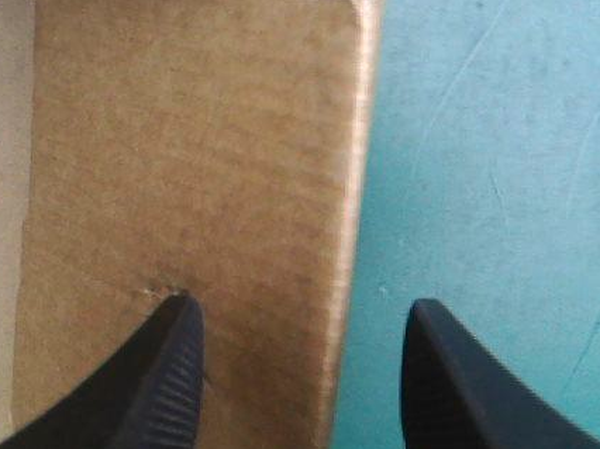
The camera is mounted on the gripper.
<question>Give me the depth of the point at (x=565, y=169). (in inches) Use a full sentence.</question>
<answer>From the lens, the point at (x=565, y=169) is about 8.5 in away.</answer>
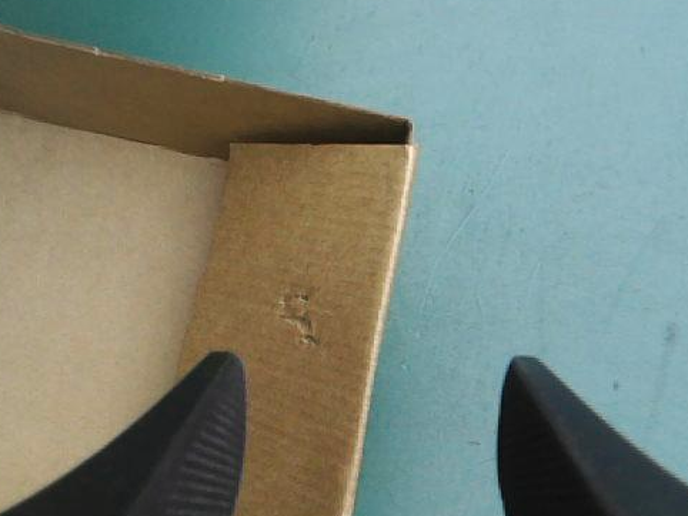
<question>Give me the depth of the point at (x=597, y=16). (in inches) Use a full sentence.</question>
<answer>From the lens, the point at (x=597, y=16) is about 14.4 in away.</answer>
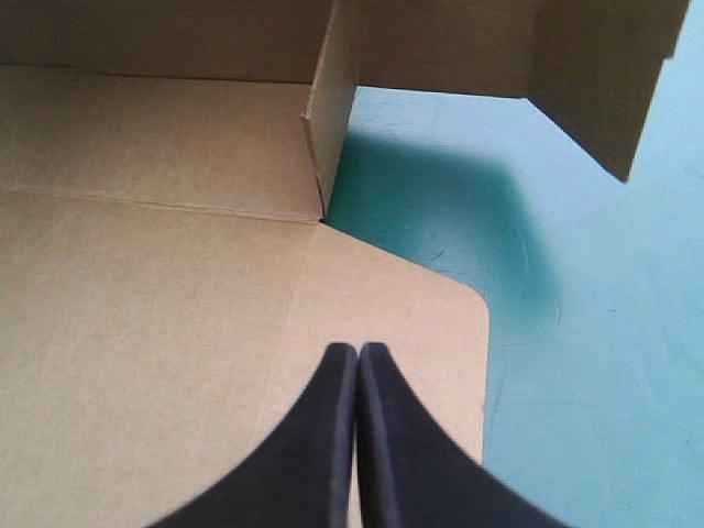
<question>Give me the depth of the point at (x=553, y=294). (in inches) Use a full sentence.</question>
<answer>From the lens, the point at (x=553, y=294) is about 10.9 in away.</answer>
